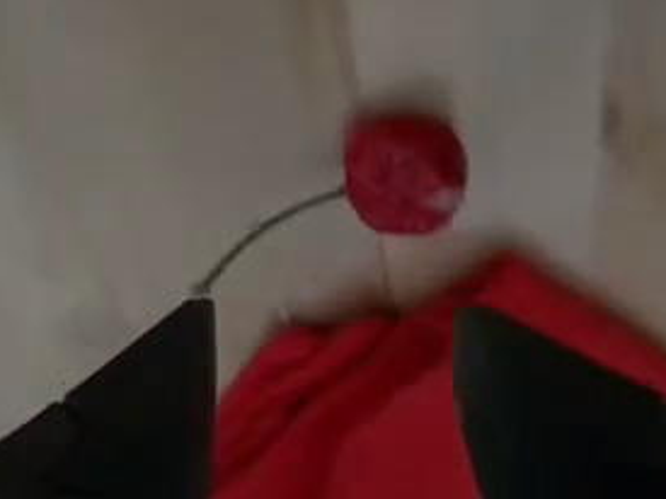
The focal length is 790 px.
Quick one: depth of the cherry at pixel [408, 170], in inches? 6 in.
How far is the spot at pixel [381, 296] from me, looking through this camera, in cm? 19 cm.
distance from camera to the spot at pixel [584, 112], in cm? 15 cm.
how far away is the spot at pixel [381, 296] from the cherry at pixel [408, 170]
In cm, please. 5 cm.
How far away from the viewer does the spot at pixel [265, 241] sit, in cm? 18 cm.
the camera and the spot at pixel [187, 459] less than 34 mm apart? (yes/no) No.
